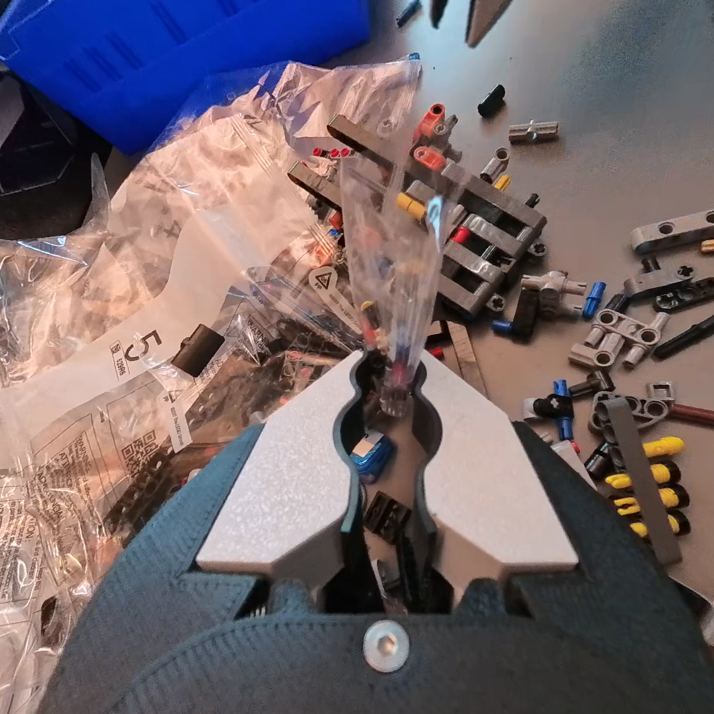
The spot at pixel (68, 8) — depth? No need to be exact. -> 30 cm
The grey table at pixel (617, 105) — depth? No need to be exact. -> 19 cm
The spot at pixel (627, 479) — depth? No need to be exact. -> 11 cm
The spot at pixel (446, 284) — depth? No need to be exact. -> 17 cm
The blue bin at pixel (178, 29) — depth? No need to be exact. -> 31 cm
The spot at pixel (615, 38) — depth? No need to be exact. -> 21 cm
